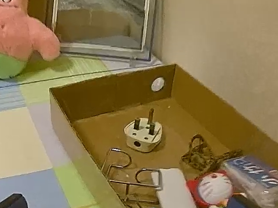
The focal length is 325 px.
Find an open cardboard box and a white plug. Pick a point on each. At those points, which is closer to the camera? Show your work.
Open cardboard box: at (111, 87), depth ≈ 47.1 cm
White plug: at (143, 136), depth ≈ 42.5 cm
Depths: 42.5 < 47.1
Closer: white plug
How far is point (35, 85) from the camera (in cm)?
54.8
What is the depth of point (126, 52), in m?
0.630
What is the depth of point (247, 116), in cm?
48.2
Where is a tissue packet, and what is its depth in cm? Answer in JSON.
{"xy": [260, 182], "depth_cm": 32.7}
